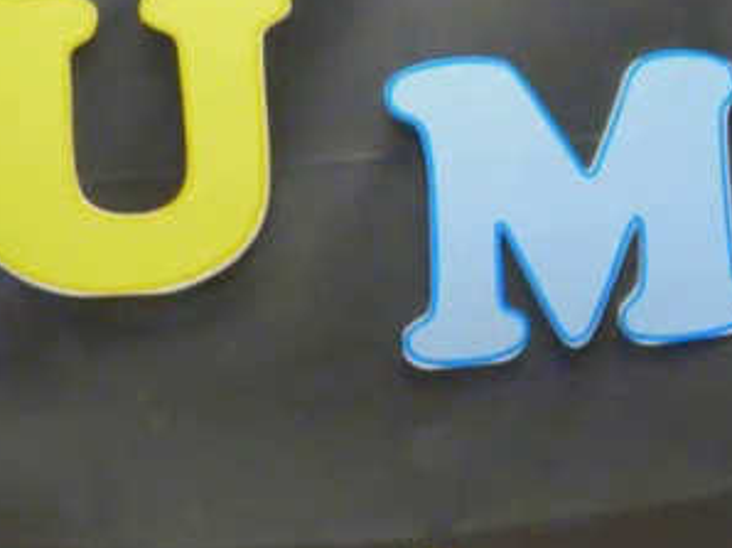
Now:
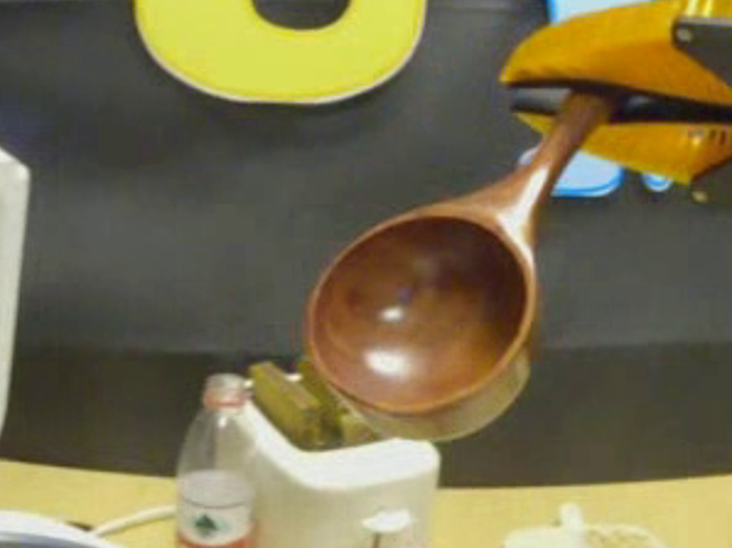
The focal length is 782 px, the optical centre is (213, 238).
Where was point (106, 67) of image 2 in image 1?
out of view
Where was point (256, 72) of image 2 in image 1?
[95, 264]
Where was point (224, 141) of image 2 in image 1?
[77, 339]
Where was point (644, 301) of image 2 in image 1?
[566, 472]
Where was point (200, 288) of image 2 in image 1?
[60, 483]
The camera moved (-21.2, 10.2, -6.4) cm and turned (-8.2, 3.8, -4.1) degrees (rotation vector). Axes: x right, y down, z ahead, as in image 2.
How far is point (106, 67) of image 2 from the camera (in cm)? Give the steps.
Same point in image 1: out of view, so can't triangulate
Estimated depth ≈ 81.6 cm
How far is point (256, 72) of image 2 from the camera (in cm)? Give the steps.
Same point in image 1: (95, 264)
Lens distortion: too large to triangulate
Estimated depth ≈ 80.8 cm
